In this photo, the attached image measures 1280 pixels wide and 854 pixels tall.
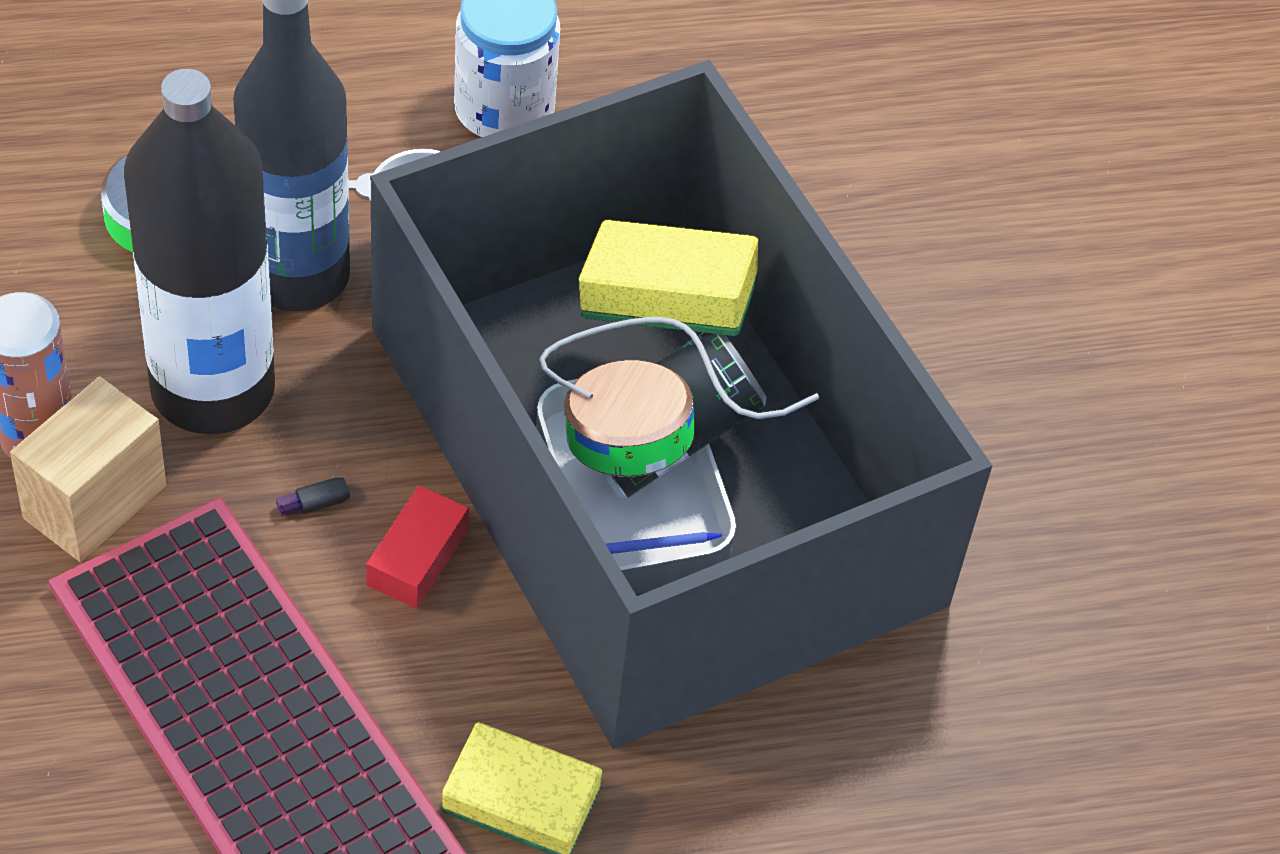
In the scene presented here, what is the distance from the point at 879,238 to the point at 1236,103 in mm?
328

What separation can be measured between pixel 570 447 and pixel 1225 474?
487 mm

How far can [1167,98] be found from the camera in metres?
2.222

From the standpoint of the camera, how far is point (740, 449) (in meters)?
1.994

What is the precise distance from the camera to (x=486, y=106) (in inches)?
83.12

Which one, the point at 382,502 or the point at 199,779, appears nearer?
the point at 199,779

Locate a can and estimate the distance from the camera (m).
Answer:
[29,366], 1.852 m

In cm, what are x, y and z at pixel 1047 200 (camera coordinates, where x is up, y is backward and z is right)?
(17.2, -215.2, 31.0)

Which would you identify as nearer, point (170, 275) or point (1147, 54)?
point (170, 275)

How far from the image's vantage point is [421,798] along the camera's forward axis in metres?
1.806

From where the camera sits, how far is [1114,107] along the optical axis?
2.212m

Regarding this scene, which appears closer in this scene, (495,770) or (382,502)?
(495,770)

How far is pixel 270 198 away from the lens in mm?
1941

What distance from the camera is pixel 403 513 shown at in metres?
1.913

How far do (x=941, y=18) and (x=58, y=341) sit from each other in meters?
0.784

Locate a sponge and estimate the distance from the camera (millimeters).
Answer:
[521, 790], 1799 millimeters

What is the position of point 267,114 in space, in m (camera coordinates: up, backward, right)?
(0.208, -1.881, -0.248)

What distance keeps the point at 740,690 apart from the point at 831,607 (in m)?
0.088

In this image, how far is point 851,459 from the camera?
6.486 ft
